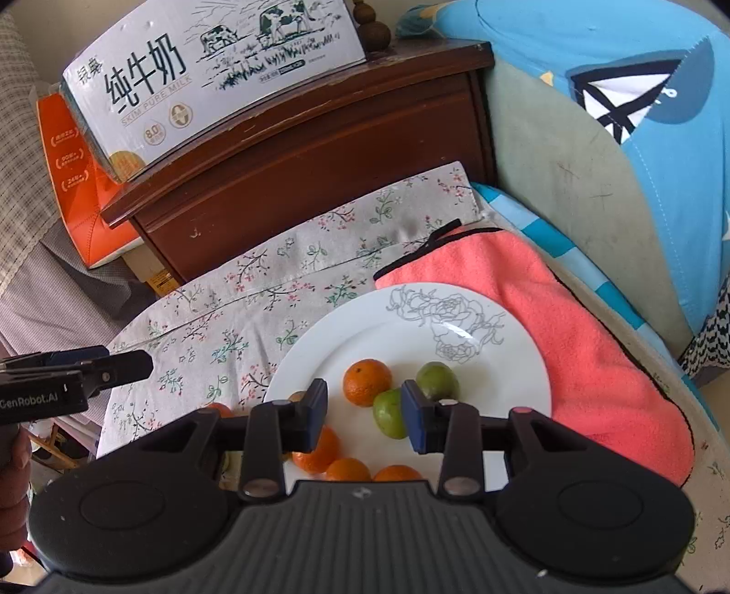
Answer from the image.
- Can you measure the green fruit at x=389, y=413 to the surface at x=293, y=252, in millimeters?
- 240 mm
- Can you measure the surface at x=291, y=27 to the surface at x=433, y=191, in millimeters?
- 257 mm
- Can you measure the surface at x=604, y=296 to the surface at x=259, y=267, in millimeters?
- 356 mm
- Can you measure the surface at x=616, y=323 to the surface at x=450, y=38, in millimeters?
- 400 mm
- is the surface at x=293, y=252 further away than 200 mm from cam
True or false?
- True
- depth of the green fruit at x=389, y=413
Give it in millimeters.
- 195 mm
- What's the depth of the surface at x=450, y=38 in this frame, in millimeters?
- 351 mm
